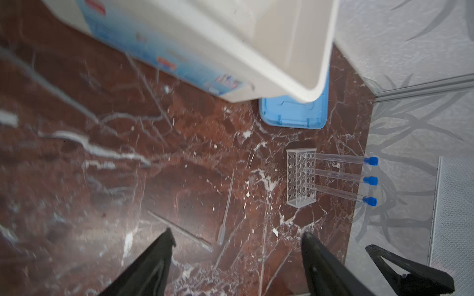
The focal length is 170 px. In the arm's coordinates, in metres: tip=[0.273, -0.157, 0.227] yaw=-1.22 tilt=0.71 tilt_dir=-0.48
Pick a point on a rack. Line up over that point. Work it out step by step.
Rack: pixel (301, 176)
Going straight down, the gripper lands at: (163, 179)
Offset right in the picture ≈ 0.313 m
Offset up in the picture ≈ -0.021 m
Picture right, in the arm's axes = (cos(yaw), sin(yaw)) = (cos(-1.22), sin(-1.22)) = (0.344, -0.939)
Picture up, in the arm's axes = (-sin(yaw), cos(yaw)) = (0.939, 0.344)
Move = offset right × picture right + offset up × picture up = 0.313 × (0.344, -0.939) + (-0.021) × (0.939, 0.344) = (0.088, -0.301) m
Goal = tip + move = (0.273, -0.157) + (0.088, -0.301) = (0.361, -0.458) m
Length of the move = √(0.088² + (-0.301)²) = 0.314 m
Lined up before the move (within 0.02 m)? 0.314 ≥ 0.02, so no
